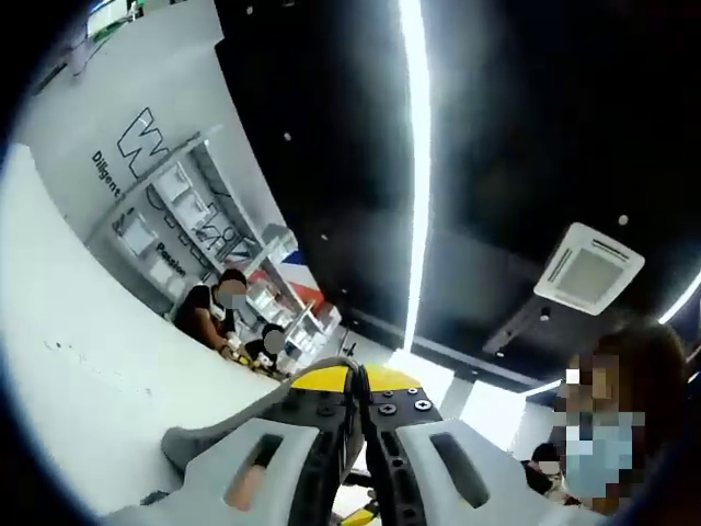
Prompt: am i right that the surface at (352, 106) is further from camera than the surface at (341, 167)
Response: no

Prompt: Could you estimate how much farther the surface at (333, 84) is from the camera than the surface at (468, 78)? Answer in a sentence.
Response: Relative to the surface at (468, 78), the surface at (333, 84) is further back by 0.44m.

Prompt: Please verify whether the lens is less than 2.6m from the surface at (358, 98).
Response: yes

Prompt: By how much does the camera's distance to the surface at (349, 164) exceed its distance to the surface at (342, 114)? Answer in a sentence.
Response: Relative to the camera, the surface at (349, 164) is deeper than the surface at (342, 114) by 0.32m.

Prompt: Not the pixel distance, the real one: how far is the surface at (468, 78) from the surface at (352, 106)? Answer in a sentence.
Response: The straight-line distance between the surface at (468, 78) and the surface at (352, 106) is 0.91m.

